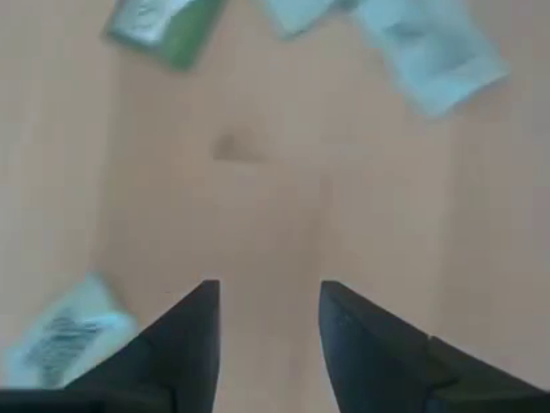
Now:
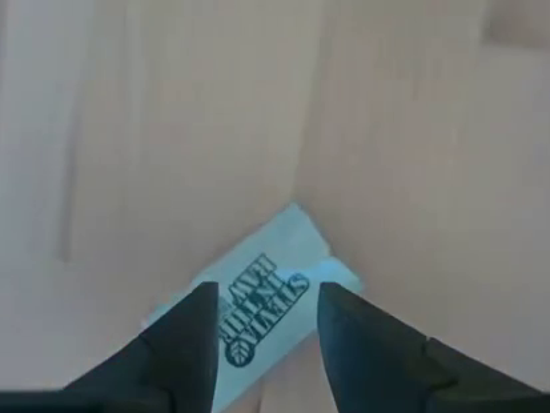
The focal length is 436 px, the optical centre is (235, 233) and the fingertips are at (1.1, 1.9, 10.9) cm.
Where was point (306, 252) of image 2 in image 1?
[97, 307]
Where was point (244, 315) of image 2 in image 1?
[54, 350]
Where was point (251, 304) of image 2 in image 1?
[58, 342]
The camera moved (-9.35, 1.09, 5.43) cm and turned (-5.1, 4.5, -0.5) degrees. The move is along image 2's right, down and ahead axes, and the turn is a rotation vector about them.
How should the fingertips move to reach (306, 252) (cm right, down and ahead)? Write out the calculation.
Same point in image 1: (97, 307)
Lens distortion: small
With the camera's turn undone = (97, 307) rotated by (5.1, -4.5, 0.5) degrees = (60, 268)
Disparity in x = 60 - 306 = -246 px
Pixels from centre = 60 - 235 = -175 px
Depth = (focal length * move right - pixels from centre * move ahead) / disparity = (436 * (-9.35) - (-175) * 5.43) / (-246) = (-4076.6 - (-950.25)) / (-246) = -3126.35 / (-246) = 12.7 cm
Right of the camera = (x - centre x) * depth / focal length = (306 - 235) * 12.7 / 436 = 2.1 cm
Down from the camera = (y - centre y) * depth / focal length = (252 - 233) * 12.7 / 436 = 0.6 cm
Offset = (right, down, depth) - fingertips = (2.1, 0.6, 12.7) - (1.1, 1.9, 10.9) = (1.0, -1.3, 1.8) cm
Between the fingers? no
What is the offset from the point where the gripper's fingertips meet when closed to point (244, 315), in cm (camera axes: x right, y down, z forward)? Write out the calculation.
Same point in image 1: (54, 350)
Lens distortion: small
With the camera's turn undone = (54, 350) rotated by (5.1, -4.5, 0.5) degrees = (16, 311)
Disparity in x = 16 - 244 = -228 px
Pixels from centre = 16 - 235 = -219 px
Depth = (focal length * move right - pixels from centre * move ahead) / disparity = (436 * (-9.35) - (-219) * 5.43) / (-228) = (-4076.6 - (-1189.17)) / (-228) = -2887.43 / (-228) = 12.7 cm
Right of the camera = (x - centre x) * depth / focal length = (244 - 235) * 12.7 / 436 = 0.3 cm
Down from the camera = (y - centre y) * depth / focal length = (315 - 233) * 12.7 / 436 = 2.4 cm
Offset = (right, down, depth) - fingertips = (0.3, 2.4, 12.7) - (1.1, 1.9, 10.9) = (-0.8, 0.5, 1.8) cm
Between the fingers? maybe
